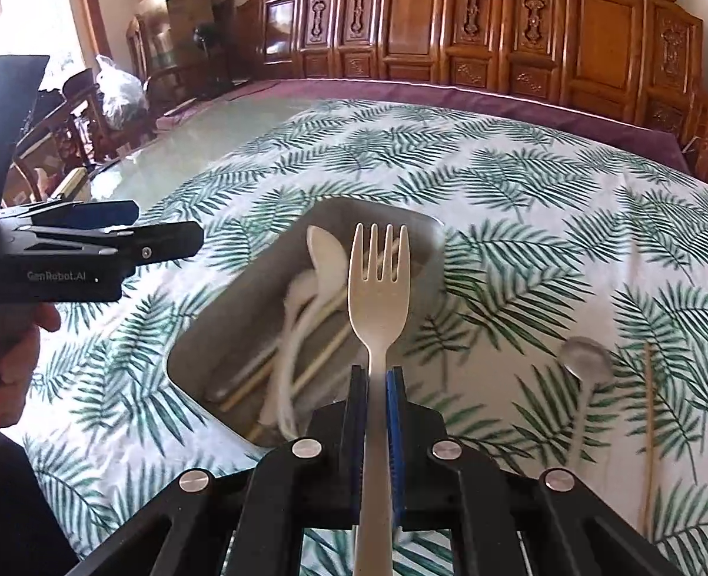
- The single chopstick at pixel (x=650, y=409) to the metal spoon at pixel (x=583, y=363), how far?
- Around 2.6 inches.
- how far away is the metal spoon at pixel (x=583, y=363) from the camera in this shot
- Around 8.8 inches.
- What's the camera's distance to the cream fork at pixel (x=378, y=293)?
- Around 5.8 inches.
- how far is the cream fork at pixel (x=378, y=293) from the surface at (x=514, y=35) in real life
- Around 49.3 inches.
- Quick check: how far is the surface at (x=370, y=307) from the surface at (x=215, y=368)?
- Around 6.4 inches.
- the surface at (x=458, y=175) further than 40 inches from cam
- No.
